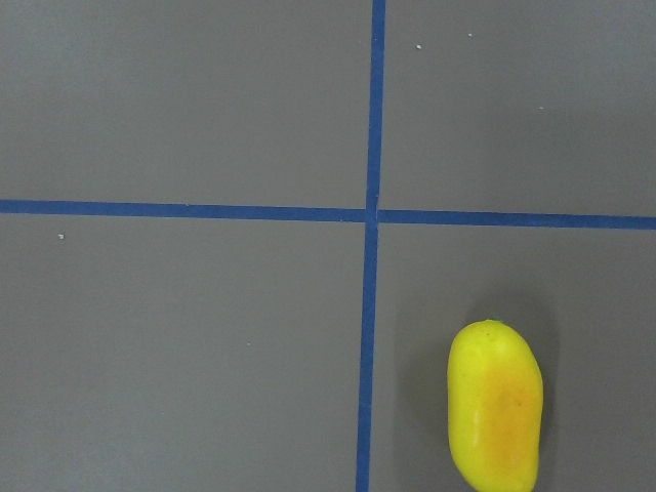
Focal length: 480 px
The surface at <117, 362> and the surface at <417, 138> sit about 0.281 meters from each other.
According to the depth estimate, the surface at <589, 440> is 0.356 meters from the camera.
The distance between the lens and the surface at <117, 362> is 0.357 meters.
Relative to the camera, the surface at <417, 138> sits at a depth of 0.355 meters.
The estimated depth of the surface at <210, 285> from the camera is 0.357 meters.
